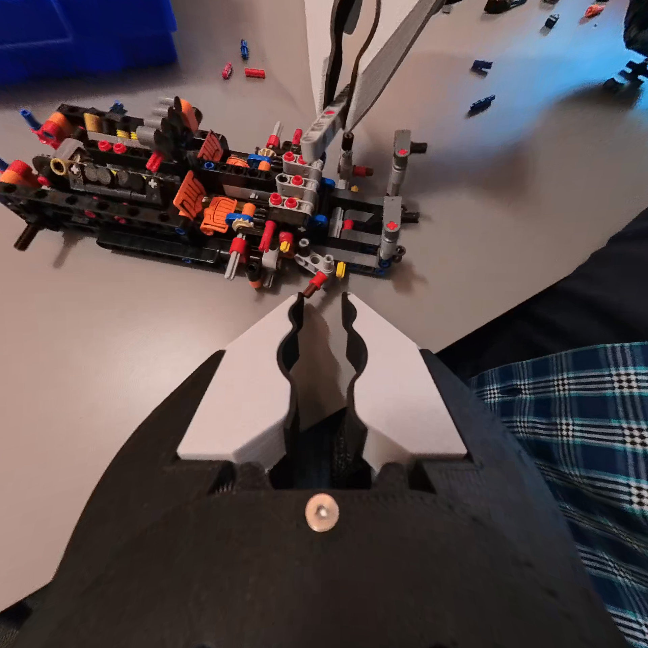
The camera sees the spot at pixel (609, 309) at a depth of 12.9 cm.
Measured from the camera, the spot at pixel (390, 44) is 11.7 cm away.
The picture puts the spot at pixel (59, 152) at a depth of 15.4 cm.
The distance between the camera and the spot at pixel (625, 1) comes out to 30.3 cm.
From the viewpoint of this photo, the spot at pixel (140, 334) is 14.9 cm away.
